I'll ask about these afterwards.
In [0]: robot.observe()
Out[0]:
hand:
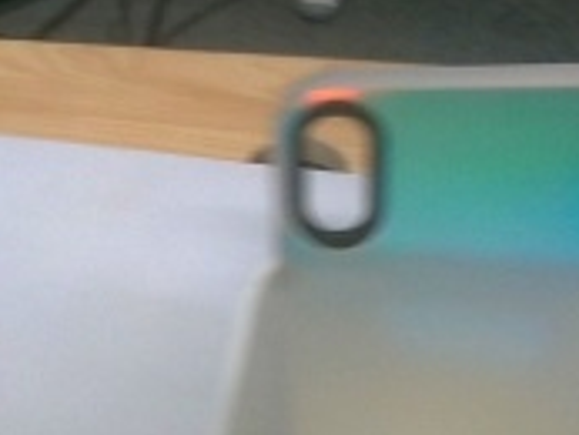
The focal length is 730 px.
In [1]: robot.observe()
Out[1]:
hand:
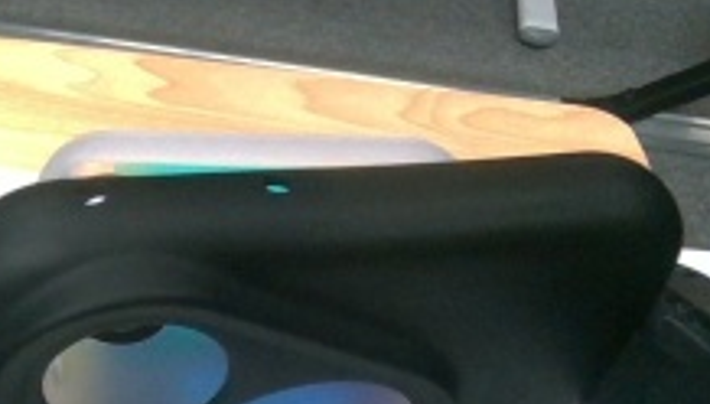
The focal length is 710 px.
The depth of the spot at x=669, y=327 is 0.08 meters.
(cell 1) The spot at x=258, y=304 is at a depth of 0.07 meters.
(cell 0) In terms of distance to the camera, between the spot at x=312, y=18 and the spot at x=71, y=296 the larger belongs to the spot at x=312, y=18.
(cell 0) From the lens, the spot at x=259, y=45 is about 1.40 meters away.
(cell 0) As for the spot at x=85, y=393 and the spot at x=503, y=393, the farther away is the spot at x=85, y=393.
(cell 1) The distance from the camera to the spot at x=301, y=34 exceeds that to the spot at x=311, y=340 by 1.27 meters.
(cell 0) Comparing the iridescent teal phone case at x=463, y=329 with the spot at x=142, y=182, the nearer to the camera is the iridescent teal phone case at x=463, y=329.
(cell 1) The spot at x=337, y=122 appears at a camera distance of 0.34 meters.
